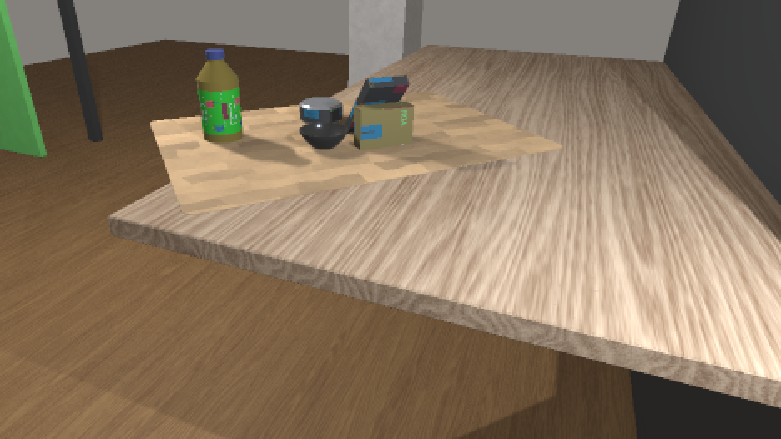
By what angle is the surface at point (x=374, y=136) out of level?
90°.
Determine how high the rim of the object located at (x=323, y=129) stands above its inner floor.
0.03 metres.
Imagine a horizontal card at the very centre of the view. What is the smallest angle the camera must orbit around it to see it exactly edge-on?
28°.
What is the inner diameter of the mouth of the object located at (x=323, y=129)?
0.08 metres.
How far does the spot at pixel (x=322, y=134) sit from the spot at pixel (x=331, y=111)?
0.09 metres.
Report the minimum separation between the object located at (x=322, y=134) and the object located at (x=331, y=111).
0.07 metres.
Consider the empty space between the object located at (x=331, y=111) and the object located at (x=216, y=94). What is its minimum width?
0.13 metres.
